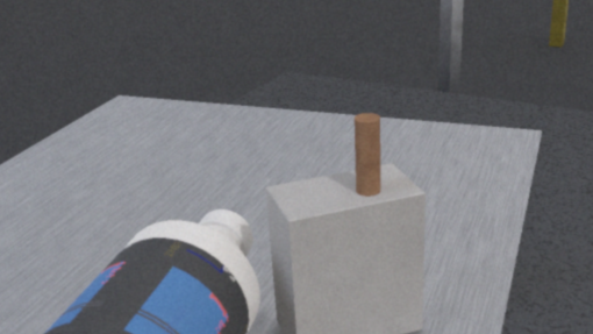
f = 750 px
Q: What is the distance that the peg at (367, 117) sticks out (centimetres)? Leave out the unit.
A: 3.6
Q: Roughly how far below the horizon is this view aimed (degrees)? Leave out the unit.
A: 24
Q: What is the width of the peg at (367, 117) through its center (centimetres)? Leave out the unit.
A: 1.1
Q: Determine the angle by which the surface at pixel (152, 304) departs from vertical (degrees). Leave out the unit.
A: 66
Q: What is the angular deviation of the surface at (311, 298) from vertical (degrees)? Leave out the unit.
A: 0
